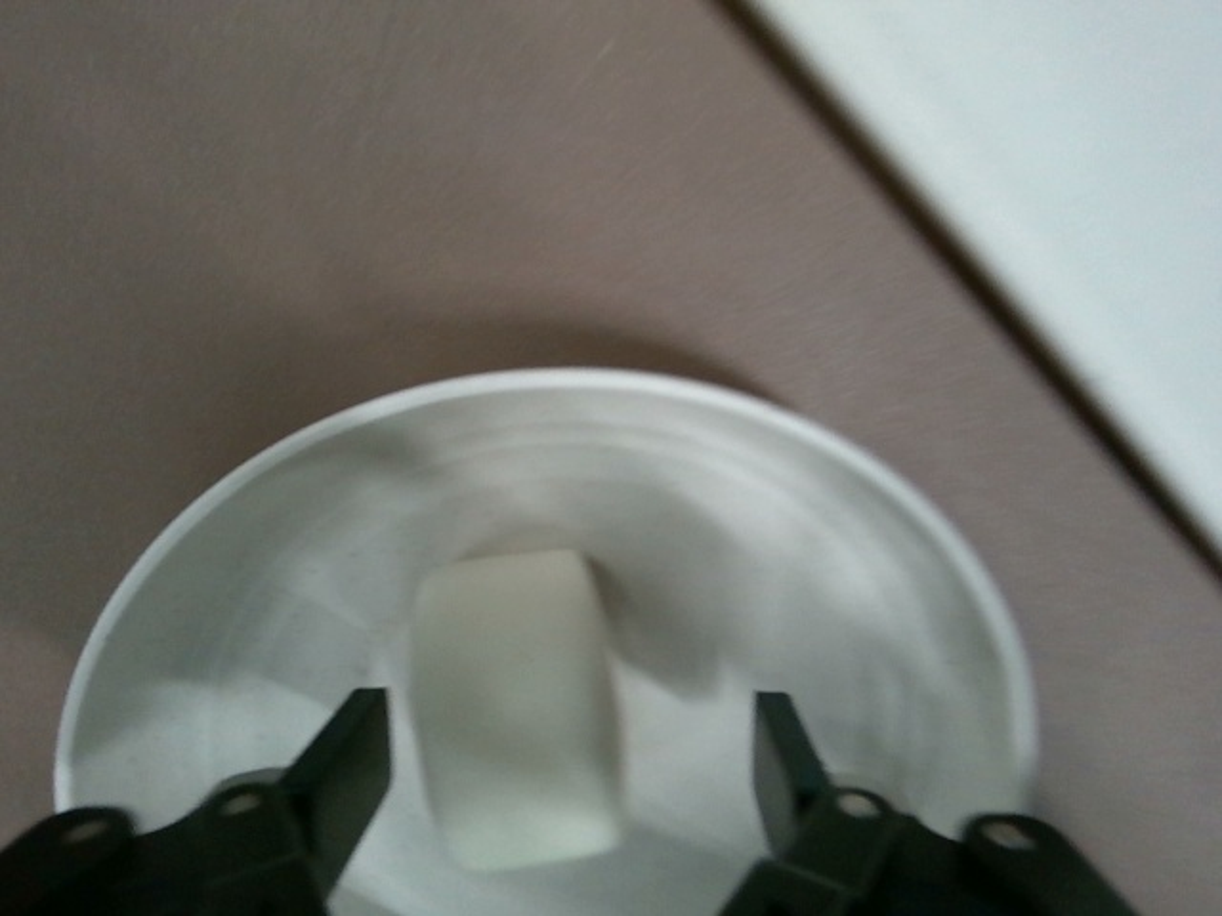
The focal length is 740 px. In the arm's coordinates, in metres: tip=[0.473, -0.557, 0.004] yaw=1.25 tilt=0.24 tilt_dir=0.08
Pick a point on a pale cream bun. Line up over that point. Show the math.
Pale cream bun: at (518, 708)
Spot straight below the gripper: (570, 745)
Error right in the image ~ -0.010 m
Error up in the image ~ 0.024 m
Image right, in the arm's axes = (cos(yaw), sin(yaw)) = (cos(1.25), sin(1.25)) = (0.315, 0.949)
Image up, in the arm's axes = (-sin(yaw), cos(yaw)) = (-0.949, 0.315)
Move = error right * image right + error up * image up = -0.010 * (0.315, 0.949) + 0.024 * (-0.949, 0.315) = (-0.026, -0.002) m
Target = tip + move = (0.473, -0.557) + (-0.026, -0.002) = (0.447, -0.559) m
Distance to move = sqrt((-0.026)**2 + (-0.002)**2) = 0.026 m
Lined up already (within 0.02 m)? 0.026 >= 0.02, so no
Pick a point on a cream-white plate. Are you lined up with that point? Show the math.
Cream-white plate: at (231, 525)
Spot straight below the gripper: (570, 745)
Error right in the image ~ -0.065 m
Error up in the image ~ 0.055 m
Image right, in the arm's axes = (cos(yaw), sin(yaw)) = (cos(1.25), sin(1.25)) = (0.315, 0.949)
Image up, in the arm's axes = (-sin(yaw), cos(yaw)) = (-0.949, 0.315)
Move = error right * image right + error up * image up = -0.065 * (0.315, 0.949) + 0.055 * (-0.949, 0.315) = (-0.073, -0.044) m
Target = tip + move = (0.473, -0.557) + (-0.073, -0.044) = (0.400, -0.601) m
Distance to move = sqrt((-0.073)**2 + (-0.044)**2) = 0.085 m
Lined up (within 0.02 m)? 0.085 >= 0.02, so no
